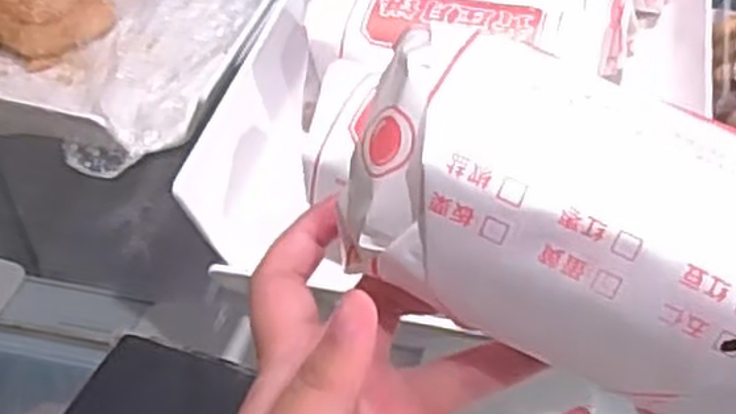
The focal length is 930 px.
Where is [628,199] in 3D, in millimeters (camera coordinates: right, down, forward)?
(68, -2, 237)

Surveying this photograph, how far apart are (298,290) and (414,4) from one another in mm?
261

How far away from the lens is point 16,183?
3.870 feet

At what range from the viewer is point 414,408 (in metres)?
0.307

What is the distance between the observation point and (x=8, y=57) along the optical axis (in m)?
0.635

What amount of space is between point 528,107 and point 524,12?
0.277m

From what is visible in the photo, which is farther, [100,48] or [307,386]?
[100,48]

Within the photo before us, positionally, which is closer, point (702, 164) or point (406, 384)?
point (702, 164)

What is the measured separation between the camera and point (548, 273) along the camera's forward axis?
9.71 inches

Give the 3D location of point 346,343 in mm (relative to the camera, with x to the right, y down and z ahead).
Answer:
(-6, 37, 262)

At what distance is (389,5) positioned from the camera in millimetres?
521

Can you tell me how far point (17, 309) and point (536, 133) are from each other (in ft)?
2.259

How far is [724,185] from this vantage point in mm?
243

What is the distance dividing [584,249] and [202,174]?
302mm

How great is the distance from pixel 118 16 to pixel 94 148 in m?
0.142

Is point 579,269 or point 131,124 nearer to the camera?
point 579,269

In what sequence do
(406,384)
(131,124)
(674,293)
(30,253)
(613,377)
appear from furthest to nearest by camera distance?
(30,253) → (131,124) → (406,384) → (613,377) → (674,293)

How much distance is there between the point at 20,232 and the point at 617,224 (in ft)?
3.689

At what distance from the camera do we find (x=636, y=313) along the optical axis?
0.798 ft

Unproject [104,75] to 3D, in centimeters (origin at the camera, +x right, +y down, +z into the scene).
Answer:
(-16.2, -8.2, 59.8)

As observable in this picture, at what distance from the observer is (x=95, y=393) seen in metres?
0.434

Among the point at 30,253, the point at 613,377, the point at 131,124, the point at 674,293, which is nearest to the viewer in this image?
the point at 674,293

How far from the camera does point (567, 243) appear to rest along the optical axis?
9.46 inches
